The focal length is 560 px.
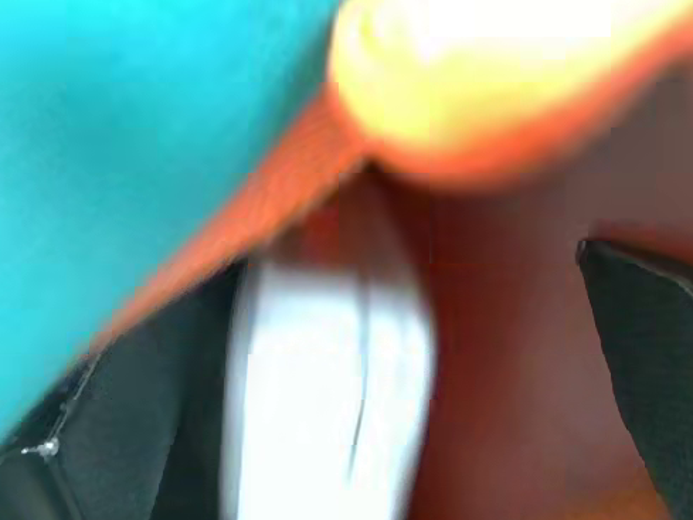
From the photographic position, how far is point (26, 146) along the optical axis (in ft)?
0.171

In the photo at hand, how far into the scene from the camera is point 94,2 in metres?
0.053

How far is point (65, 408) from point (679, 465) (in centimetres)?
7.8

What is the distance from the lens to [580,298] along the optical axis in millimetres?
99

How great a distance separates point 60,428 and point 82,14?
0.043 metres

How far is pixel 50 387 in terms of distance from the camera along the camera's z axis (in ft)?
0.199

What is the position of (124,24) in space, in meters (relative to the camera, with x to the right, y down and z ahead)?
(-0.022, -0.023, 0.054)

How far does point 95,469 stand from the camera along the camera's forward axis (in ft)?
0.211

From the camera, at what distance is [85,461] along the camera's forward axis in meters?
0.062

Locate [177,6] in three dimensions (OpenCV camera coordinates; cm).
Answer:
(-1.7, -2.6, 5.6)

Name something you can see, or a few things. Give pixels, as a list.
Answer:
- flat white box [323,418]

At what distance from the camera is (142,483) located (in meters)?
0.075

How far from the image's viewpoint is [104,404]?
0.066m
